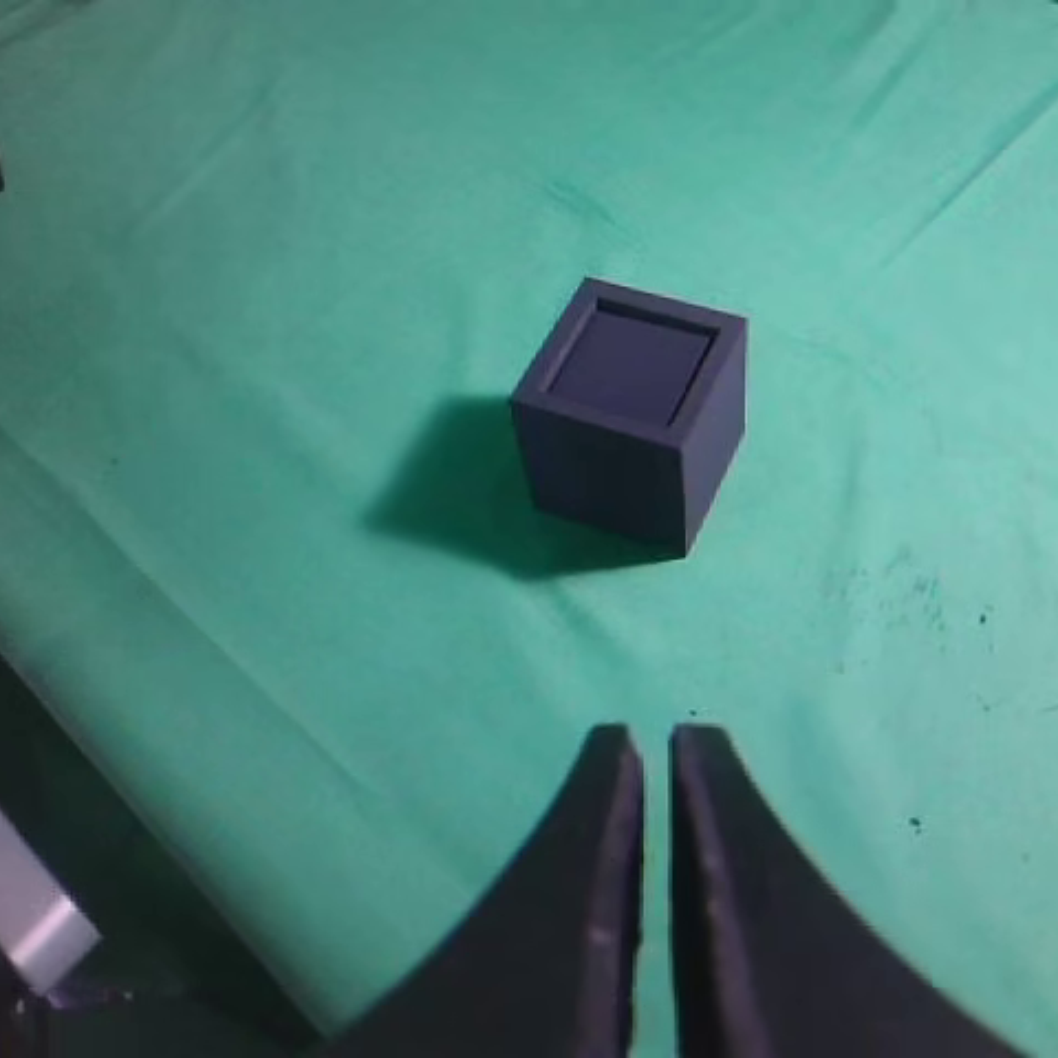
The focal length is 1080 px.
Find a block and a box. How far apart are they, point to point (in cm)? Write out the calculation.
Block: at (631, 366), depth ≈ 47.3 cm
Box: at (609, 472), depth ≈ 47.5 cm
Gap in the image plane ≈ 4.7 cm
Depth gap = 47.5 − 47.3 = 0.2 cm
Straight-line distance = √(gap in the image plane² + depth gap²) = √(4.7² + 0.2²) = 4.7 cm
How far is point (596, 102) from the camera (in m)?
0.729
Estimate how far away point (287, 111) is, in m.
0.741
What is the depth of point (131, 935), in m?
0.424
